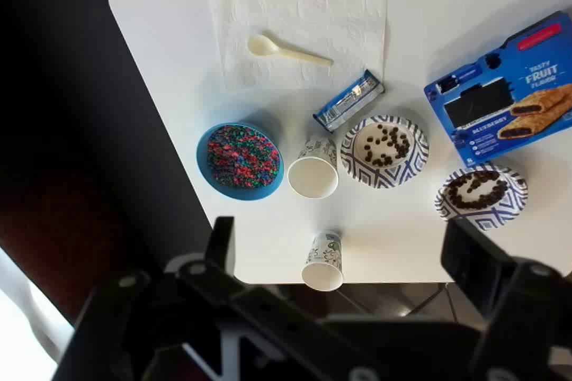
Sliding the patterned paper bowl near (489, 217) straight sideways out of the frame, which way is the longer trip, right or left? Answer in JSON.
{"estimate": "left"}
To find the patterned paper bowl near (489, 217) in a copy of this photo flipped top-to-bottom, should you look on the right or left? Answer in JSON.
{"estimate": "right"}
